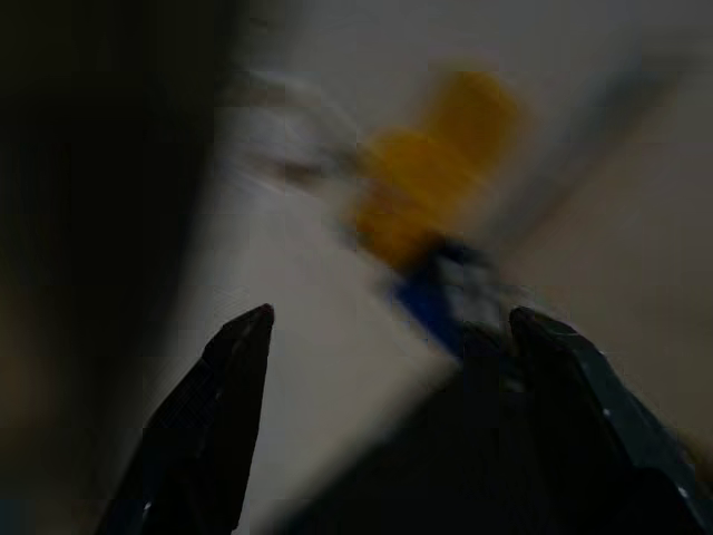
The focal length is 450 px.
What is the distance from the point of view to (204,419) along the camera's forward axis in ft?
0.24

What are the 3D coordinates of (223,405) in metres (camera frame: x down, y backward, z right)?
(0.023, -0.076, -0.023)

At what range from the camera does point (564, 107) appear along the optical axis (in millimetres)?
815

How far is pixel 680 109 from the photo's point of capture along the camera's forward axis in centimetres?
76.9

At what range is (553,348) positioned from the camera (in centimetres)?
8.7

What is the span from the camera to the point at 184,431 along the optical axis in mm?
70

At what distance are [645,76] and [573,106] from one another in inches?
4.86

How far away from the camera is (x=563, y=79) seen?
0.81 meters

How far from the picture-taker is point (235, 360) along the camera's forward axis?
8.0 cm

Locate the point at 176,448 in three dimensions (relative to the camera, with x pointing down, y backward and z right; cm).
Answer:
(2.7, -6.7, -2.7)

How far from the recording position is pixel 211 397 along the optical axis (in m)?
0.08

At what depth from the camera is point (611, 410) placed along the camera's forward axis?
0.07 meters

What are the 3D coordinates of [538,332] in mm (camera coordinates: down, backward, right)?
(14, -95, 39)
